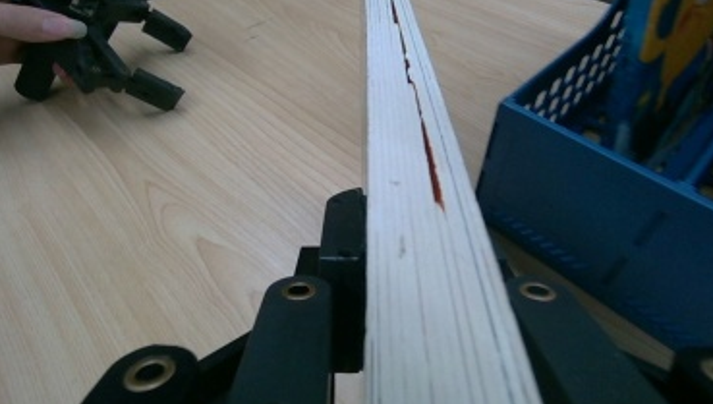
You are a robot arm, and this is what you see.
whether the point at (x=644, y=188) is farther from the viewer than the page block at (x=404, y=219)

Yes.

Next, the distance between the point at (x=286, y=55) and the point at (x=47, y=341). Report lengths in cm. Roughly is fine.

30 centimetres.

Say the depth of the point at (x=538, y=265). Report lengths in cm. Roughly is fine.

25 centimetres.

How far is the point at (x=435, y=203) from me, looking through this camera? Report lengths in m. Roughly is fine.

0.09 metres.

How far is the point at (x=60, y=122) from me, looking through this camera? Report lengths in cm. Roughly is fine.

35 centimetres.

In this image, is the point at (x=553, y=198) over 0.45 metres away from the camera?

No.

